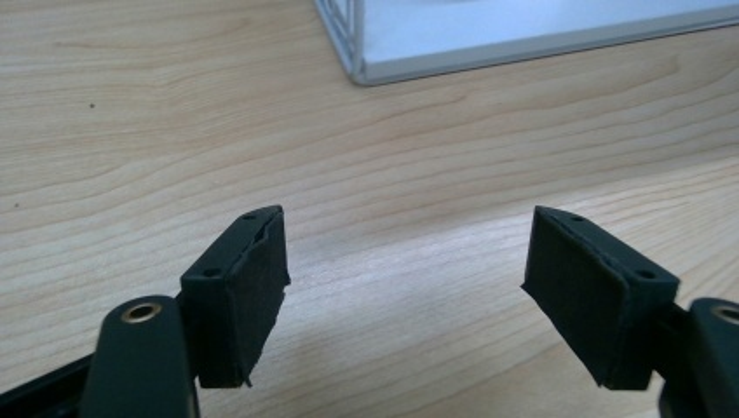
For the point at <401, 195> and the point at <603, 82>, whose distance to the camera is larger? The point at <603, 82>
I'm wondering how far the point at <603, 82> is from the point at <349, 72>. 13.4 cm
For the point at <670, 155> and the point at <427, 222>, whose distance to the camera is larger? The point at <670, 155>
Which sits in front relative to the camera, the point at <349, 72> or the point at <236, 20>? The point at <349, 72>
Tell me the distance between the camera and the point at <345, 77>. 19.1 cm
